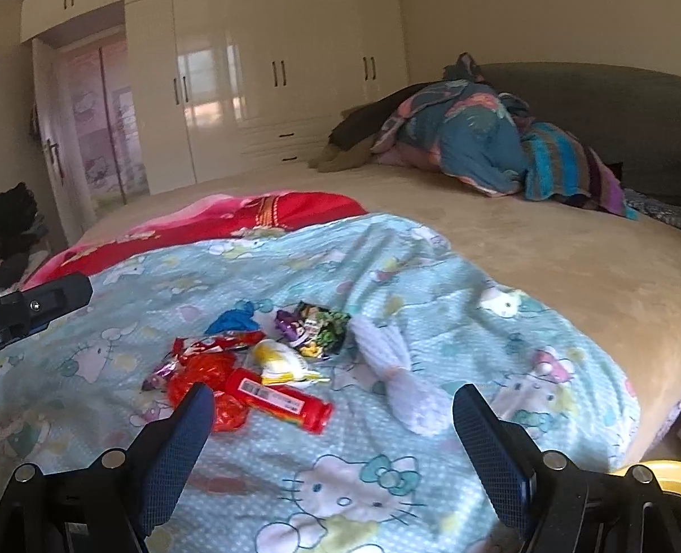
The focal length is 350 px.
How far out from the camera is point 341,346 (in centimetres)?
38.7

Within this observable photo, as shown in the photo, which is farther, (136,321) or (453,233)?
(453,233)

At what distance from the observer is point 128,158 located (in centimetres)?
293.8

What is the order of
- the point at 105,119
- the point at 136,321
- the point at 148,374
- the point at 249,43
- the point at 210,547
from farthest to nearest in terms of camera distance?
the point at 105,119
the point at 249,43
the point at 136,321
the point at 148,374
the point at 210,547

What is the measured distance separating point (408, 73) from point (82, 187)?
3384 mm

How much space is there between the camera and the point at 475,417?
0.09m

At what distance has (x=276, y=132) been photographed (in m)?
2.66

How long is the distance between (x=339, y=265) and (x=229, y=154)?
95.97 inches

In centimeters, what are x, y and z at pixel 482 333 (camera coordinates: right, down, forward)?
(16.3, 6.3, 36.9)

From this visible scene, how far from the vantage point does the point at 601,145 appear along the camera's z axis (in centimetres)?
114.9

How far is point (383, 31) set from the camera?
8.431ft

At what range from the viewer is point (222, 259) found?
1.975 feet

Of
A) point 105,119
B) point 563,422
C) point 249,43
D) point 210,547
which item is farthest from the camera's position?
point 105,119

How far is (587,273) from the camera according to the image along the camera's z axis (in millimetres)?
520

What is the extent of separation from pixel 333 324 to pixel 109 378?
287mm

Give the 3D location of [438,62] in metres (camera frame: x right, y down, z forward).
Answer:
(0.810, -1.786, 2.401)

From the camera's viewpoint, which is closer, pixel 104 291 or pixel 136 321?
pixel 136 321

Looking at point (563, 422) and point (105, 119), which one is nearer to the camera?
point (563, 422)

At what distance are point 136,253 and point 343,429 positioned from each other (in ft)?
2.16

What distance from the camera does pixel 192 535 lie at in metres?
0.17

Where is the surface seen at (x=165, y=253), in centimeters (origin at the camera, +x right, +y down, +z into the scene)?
(-34.3, -4.8, 62.0)

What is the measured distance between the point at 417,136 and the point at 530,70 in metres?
0.96

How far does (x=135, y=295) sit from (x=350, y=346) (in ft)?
1.25
